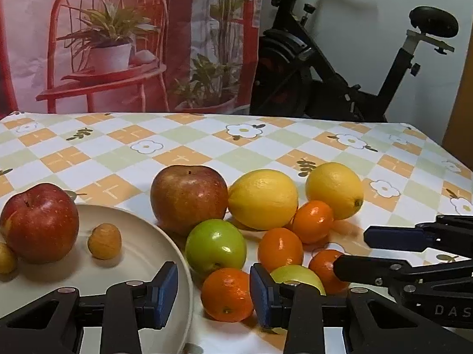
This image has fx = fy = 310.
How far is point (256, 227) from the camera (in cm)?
27.5
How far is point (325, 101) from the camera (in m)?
1.290
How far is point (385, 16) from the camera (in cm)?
111.8
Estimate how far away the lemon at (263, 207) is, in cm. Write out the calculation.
Actual size ≈ 5.4 cm
Opposite edges: (263, 169), (263, 229)
Apparent size = 229 - 169 = 60 px
Distance = focal length · actual size / apparent size = 310 · 5.4 / 60 = 27.9 cm
